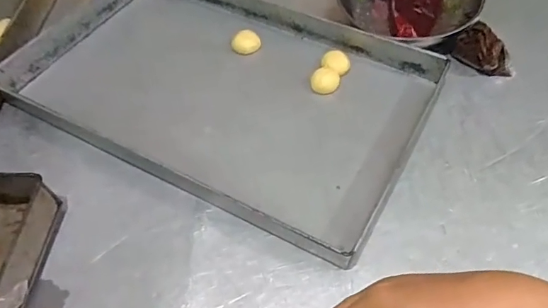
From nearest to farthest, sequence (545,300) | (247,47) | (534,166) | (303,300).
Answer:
(545,300), (303,300), (534,166), (247,47)

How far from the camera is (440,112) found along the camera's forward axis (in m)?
0.646

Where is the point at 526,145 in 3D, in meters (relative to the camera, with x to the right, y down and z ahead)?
(0.364, -0.012, 0.613)

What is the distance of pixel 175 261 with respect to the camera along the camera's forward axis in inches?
22.58

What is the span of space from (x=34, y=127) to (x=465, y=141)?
0.651 meters

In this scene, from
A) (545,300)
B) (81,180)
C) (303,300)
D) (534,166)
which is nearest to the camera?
(545,300)

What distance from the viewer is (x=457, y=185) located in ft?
1.900

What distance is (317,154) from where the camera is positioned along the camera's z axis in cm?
64.7

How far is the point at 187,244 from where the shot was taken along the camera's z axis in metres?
0.585

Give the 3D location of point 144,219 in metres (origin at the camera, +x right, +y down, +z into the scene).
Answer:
(-0.168, 0.086, 0.611)

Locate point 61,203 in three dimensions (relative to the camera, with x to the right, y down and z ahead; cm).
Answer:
(-28.2, 6.7, 63.4)

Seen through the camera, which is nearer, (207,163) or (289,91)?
(207,163)

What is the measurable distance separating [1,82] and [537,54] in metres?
0.865

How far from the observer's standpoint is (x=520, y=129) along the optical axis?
63.1cm

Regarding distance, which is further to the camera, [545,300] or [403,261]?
[403,261]

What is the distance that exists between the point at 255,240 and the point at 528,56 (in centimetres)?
54.2

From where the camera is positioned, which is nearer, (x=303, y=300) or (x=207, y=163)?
(x=303, y=300)

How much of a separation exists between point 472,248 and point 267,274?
0.257 m

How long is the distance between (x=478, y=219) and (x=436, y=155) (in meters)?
0.105

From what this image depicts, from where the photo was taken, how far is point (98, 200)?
0.641 m

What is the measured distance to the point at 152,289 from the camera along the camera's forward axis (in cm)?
55.2

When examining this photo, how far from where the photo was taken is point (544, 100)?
661 mm

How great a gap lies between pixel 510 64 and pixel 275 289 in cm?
52.5
